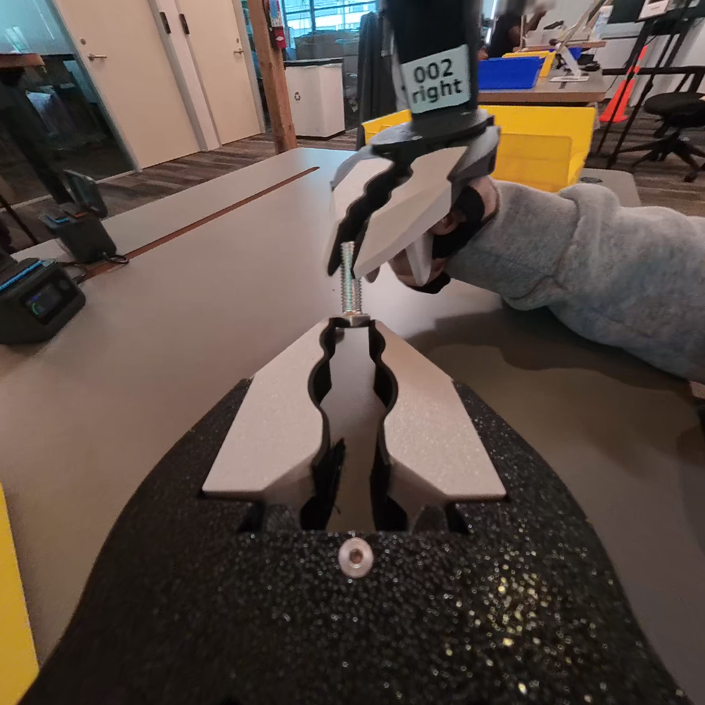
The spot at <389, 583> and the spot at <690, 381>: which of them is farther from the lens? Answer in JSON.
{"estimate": "spot at <690, 381>"}
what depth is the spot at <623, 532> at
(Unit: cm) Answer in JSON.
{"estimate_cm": 15.2}
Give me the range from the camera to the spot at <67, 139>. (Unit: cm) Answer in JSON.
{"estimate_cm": 282.3}
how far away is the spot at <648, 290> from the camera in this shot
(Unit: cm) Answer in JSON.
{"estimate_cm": 20.6}
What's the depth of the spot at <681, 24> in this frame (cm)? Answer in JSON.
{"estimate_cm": 293.6}
